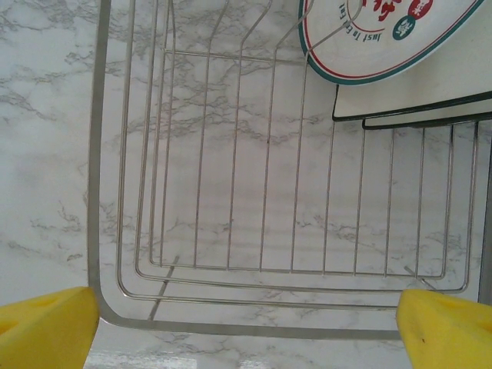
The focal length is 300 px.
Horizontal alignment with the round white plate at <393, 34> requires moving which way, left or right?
right
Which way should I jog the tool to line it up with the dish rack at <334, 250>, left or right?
right
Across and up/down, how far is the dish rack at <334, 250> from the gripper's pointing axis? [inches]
right by 3.4 and down by 4.5
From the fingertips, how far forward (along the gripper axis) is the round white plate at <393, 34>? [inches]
6.9
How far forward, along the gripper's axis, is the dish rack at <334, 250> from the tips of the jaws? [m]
0.184
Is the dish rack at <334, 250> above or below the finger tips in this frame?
above
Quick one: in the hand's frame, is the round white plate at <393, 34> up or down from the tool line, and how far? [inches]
up by 3.2
